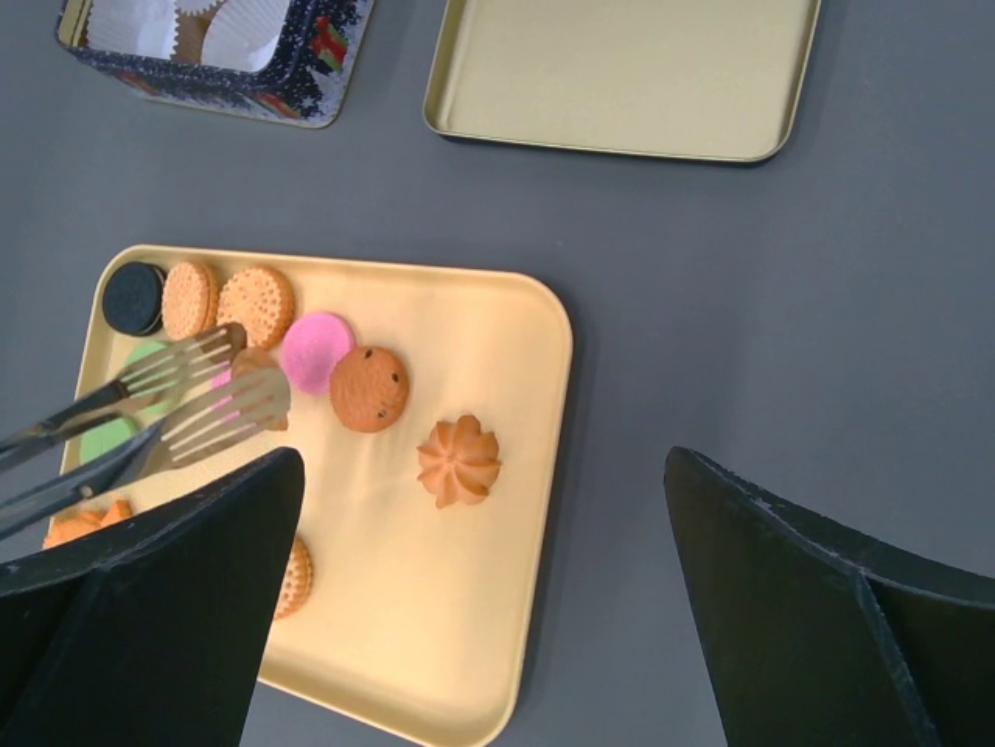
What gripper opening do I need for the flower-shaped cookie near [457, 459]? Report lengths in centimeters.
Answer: 3.7 cm
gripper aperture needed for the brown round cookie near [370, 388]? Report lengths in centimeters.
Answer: 4.0 cm
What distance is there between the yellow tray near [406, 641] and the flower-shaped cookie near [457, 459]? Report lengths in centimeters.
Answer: 9.4 cm
